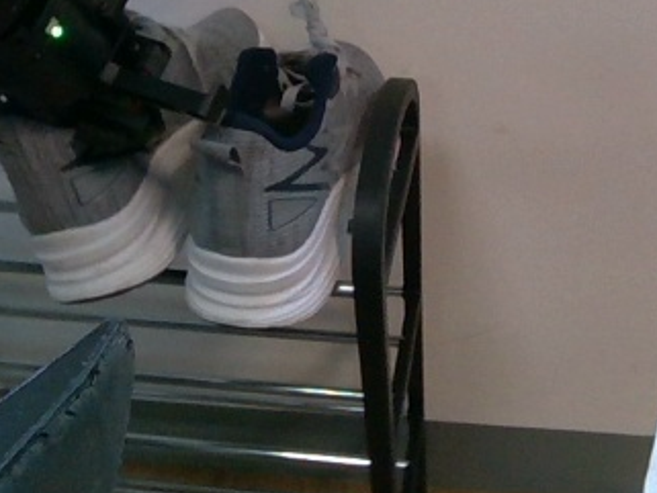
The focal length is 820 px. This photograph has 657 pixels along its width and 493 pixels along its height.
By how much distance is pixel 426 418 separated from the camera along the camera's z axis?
2.901 ft

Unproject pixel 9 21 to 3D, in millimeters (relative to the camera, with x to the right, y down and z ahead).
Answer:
(-124, -88, 323)

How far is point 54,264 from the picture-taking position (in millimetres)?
430

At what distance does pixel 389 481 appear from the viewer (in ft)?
1.894

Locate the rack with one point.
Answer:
(389, 344)

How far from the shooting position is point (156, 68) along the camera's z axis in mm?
380

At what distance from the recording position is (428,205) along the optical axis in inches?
27.11

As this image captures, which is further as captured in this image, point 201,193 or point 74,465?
point 201,193

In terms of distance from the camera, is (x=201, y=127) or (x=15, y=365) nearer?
(x=201, y=127)

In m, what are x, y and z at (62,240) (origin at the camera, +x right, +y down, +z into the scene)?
(-0.131, -0.004, 0.421)

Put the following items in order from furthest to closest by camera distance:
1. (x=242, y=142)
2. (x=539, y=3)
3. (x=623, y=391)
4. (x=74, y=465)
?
(x=623, y=391) → (x=539, y=3) → (x=242, y=142) → (x=74, y=465)

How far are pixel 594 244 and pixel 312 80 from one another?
351 mm

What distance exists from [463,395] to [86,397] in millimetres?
790

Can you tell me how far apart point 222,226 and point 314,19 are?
0.159 metres

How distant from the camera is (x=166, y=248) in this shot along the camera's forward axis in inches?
17.70

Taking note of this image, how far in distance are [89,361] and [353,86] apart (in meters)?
0.407

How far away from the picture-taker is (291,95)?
1.456 feet

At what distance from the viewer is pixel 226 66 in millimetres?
451
